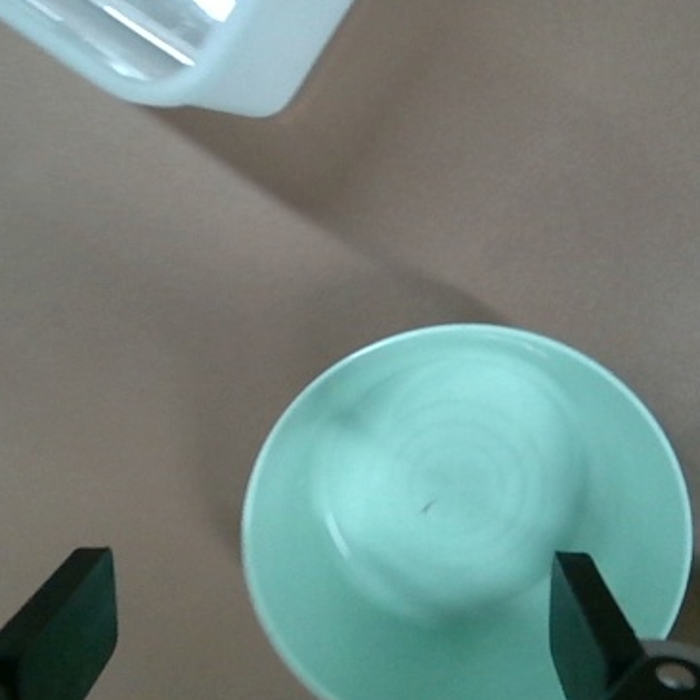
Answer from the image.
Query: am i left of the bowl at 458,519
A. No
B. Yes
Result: B.
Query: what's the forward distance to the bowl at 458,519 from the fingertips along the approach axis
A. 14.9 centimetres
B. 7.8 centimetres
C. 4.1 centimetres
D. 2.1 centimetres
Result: B.
